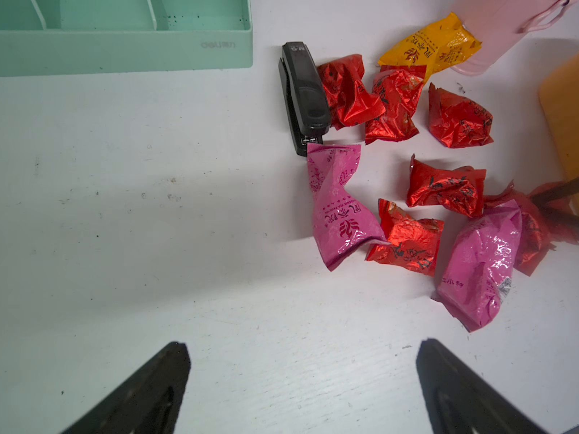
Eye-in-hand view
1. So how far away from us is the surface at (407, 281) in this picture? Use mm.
Its depth is about 244 millimetres.
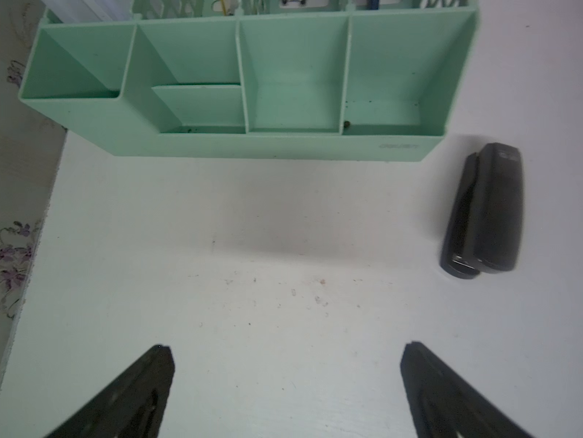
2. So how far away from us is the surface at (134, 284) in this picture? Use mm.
Its depth is about 238 millimetres.
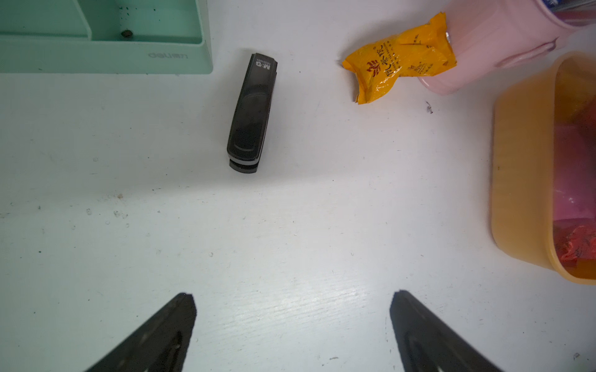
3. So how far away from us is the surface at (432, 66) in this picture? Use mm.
Its depth is about 224 millimetres.
